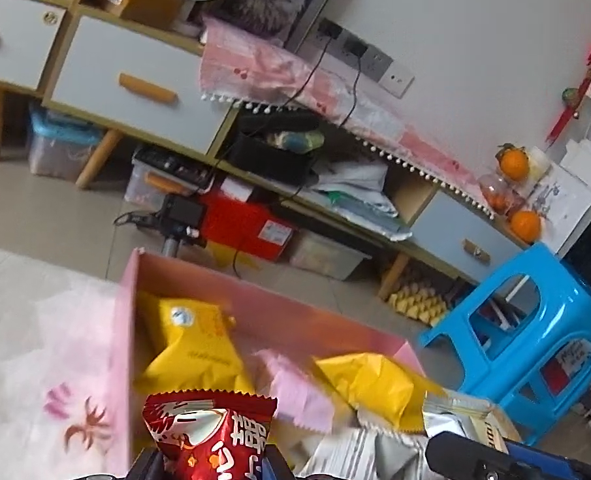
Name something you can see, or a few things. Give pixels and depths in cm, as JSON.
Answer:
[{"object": "red snack packet", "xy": [215, 463], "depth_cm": 12.3}, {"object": "blue stool", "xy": [528, 339], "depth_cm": 106.5}, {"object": "pink box", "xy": [125, 345], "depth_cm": 24.1}]

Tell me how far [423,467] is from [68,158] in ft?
3.310

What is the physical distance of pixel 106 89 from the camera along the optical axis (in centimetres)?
92.0

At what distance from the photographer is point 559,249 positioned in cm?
136.8

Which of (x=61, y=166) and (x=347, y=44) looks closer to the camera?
(x=61, y=166)

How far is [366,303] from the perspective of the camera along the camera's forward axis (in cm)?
134.8

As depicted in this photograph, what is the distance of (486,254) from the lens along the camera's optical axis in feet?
4.428

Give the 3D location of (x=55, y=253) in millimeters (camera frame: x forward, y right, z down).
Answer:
(830, -442, 13)

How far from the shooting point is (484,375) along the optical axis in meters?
1.109

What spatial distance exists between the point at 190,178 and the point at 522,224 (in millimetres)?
1017

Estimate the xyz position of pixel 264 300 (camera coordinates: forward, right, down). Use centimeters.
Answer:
(36.1, -2.3, 4.5)

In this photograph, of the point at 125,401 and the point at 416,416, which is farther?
the point at 416,416

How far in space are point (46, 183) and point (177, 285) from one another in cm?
83.7

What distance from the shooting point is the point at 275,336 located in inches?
14.88

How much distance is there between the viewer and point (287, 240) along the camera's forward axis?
120.9cm

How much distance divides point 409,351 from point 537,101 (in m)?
1.367

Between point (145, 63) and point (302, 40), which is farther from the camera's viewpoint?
point (302, 40)

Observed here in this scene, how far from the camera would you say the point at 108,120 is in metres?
0.958
